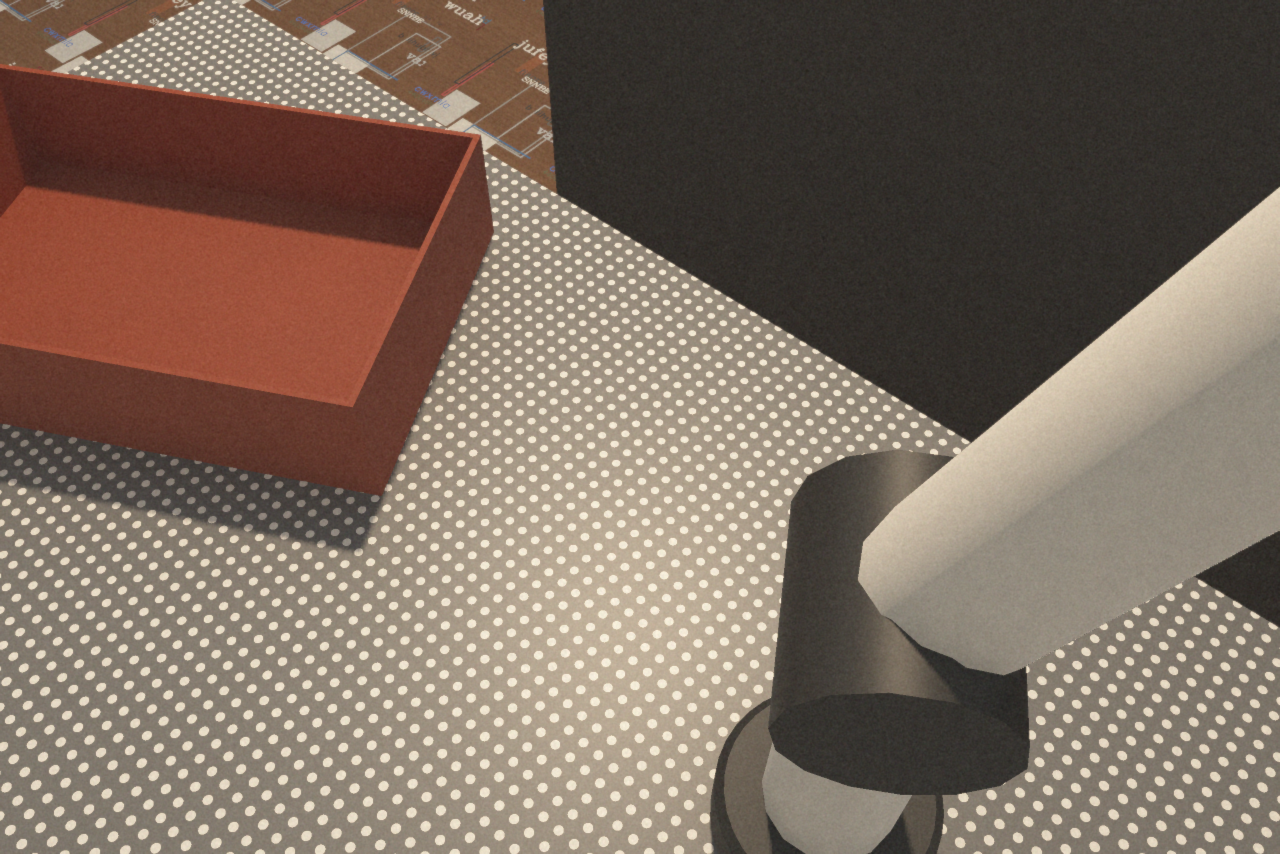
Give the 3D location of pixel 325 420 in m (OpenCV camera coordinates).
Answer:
(-0.152, -0.003, 0.538)

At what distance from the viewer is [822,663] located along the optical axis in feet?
0.991

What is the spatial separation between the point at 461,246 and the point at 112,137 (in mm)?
251

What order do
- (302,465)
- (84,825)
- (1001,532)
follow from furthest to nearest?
1. (302,465)
2. (84,825)
3. (1001,532)

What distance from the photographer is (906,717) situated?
29.7cm

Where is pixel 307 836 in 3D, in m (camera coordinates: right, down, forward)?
(-0.143, 0.176, 0.480)

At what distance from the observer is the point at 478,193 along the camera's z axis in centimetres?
65.8

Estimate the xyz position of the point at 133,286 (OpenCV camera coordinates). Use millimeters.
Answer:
(-304, -84, 670)

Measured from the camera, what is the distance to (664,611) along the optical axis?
545 mm

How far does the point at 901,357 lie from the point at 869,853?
77.3cm

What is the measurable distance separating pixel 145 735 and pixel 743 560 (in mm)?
292

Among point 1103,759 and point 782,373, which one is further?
point 782,373

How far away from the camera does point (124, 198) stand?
28.19 inches

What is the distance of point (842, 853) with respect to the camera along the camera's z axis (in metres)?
0.433

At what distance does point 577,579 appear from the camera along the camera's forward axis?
21.87 inches

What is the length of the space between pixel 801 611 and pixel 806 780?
0.101 metres

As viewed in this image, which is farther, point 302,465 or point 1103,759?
point 302,465

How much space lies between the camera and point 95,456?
0.599 m

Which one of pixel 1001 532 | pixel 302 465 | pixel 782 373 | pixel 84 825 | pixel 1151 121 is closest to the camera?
pixel 1001 532

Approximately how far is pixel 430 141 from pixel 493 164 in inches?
3.76

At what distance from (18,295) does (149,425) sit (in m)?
0.164

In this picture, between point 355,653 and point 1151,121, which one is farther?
point 1151,121

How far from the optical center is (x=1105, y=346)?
0.787 feet
